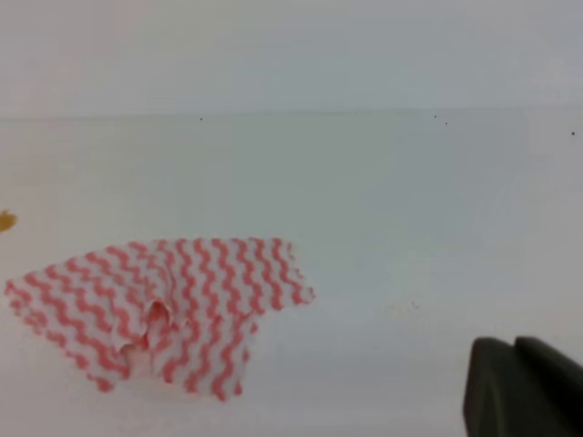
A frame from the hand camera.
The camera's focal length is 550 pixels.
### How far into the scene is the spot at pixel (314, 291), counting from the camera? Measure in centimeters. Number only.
37.4

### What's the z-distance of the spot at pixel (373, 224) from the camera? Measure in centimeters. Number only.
43.1

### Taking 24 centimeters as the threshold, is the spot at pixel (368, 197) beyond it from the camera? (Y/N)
Y

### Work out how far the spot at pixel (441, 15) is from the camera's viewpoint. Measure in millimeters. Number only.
536

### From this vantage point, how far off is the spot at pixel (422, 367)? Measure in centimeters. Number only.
32.8

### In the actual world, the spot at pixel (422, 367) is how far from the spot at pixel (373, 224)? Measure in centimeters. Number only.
13.4

